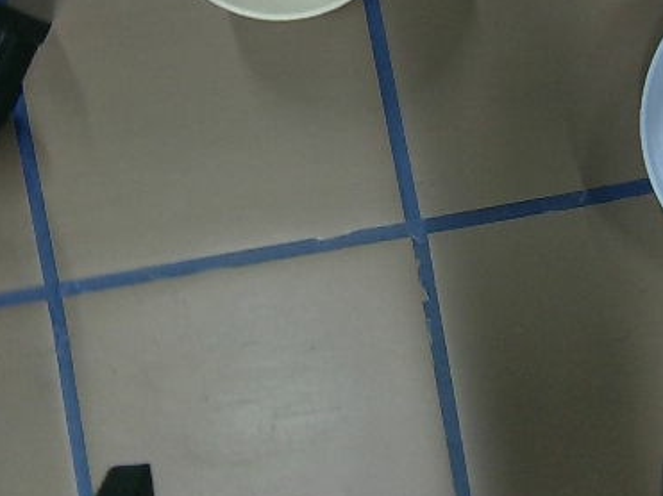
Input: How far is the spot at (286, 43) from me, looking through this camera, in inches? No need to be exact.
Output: Maybe 20in.
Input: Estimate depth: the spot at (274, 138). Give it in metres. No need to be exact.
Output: I'd estimate 0.52m.
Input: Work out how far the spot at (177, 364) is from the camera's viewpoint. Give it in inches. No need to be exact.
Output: Roughly 21in.
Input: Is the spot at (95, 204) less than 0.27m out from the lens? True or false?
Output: False
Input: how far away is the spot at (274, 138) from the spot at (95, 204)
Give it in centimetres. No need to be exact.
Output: 12cm or so.
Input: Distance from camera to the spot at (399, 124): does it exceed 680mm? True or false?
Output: False
